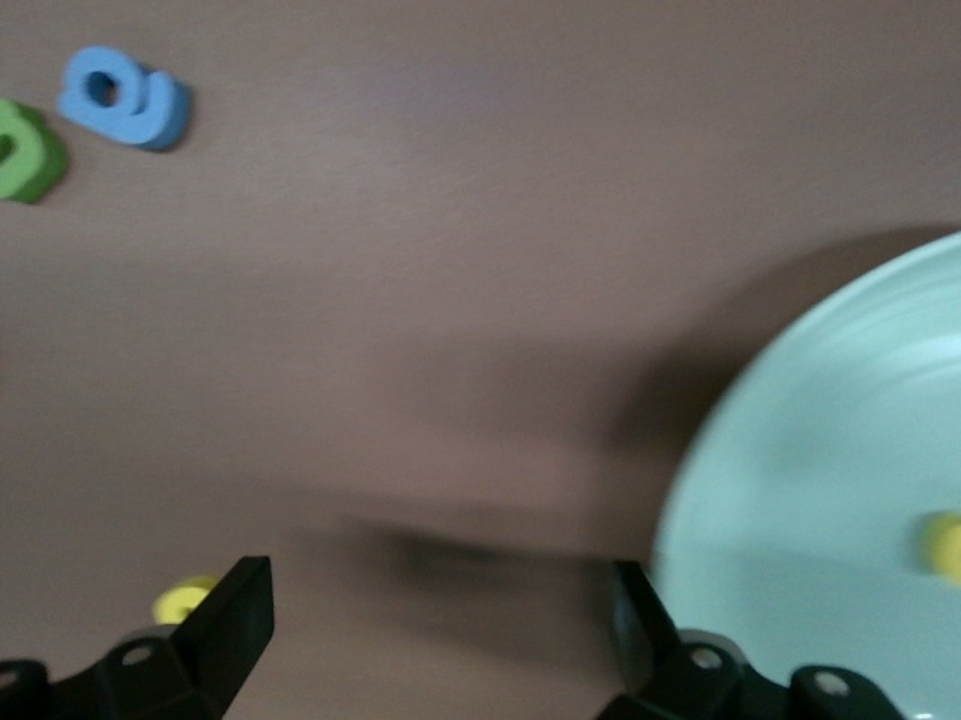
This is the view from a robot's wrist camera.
Which way should the gripper drift, right or left, to bump into the green letter seen at (27, 152)? left
Within the frame, could more equal-width items be lined up side by side to the left of the green letter seen at (27, 152) than to its right? no
If you stood behind the camera looking the way it points, which hand would be on the side of the green plate seen at (811, 494): left or right? right
